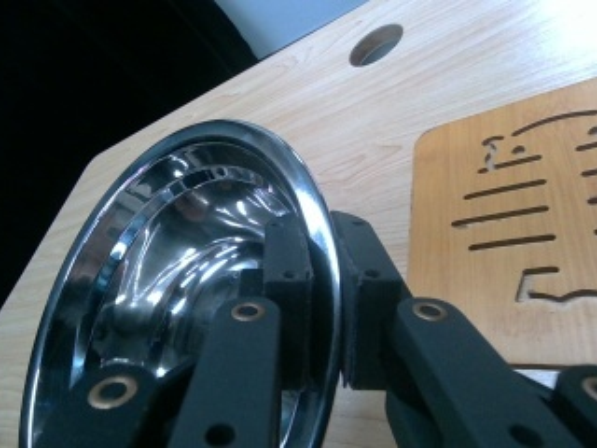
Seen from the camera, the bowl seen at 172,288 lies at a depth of 19.0 cm.
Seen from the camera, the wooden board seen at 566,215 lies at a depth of 17.6 cm.
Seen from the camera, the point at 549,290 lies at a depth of 16.4 cm.
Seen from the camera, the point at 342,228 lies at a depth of 10.7 cm.
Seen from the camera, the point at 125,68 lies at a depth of 143.8 cm.
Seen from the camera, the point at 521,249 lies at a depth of 17.9 cm.
